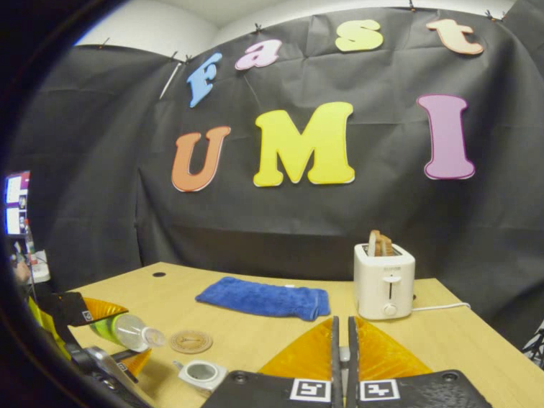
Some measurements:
Length of the straight line joining the light wooden table at (253, 339) and the black cloth wall at (517, 224) (cm)? No need to be exact.
=> 77
how far away is point (247, 140) from the camera in this shot
Measure in cm. No need to be exact.
=> 89
Between point (402, 333) and point (481, 103), which is further from where the shot was taken?
=> point (481, 103)
Is the black cloth wall at (517, 224) or point (150, 252) the nearer one?
=> black cloth wall at (517, 224)
Compute the depth of the light wooden table at (253, 339) in camera coordinates. Measure in cm. No need to be exact.
=> 41
In the actual world, point (150, 252) is how far from point (247, 140) (cm)? No need to be exact.
=> 85
What's the depth to point (231, 104) (cm)? No need to be exact.
=> 96
What is the Euclidean distance between point (231, 104) and point (508, 296) (cm)? No need to be exact.
=> 132
